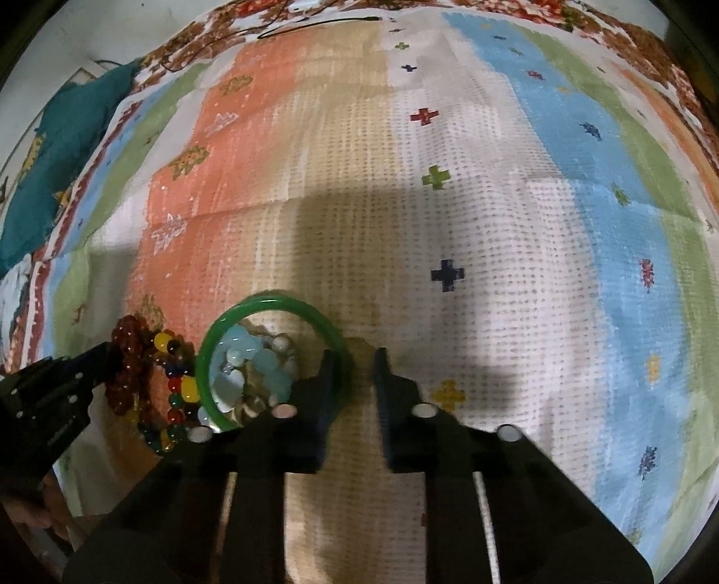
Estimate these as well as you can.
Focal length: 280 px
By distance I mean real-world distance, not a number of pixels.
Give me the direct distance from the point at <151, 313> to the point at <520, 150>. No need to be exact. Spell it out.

ten inches

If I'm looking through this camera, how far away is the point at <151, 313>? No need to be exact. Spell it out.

six inches

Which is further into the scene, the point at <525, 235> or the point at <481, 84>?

the point at <481, 84>

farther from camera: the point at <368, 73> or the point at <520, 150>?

the point at <368, 73>

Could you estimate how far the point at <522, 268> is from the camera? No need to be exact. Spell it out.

five inches

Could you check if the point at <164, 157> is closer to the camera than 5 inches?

no

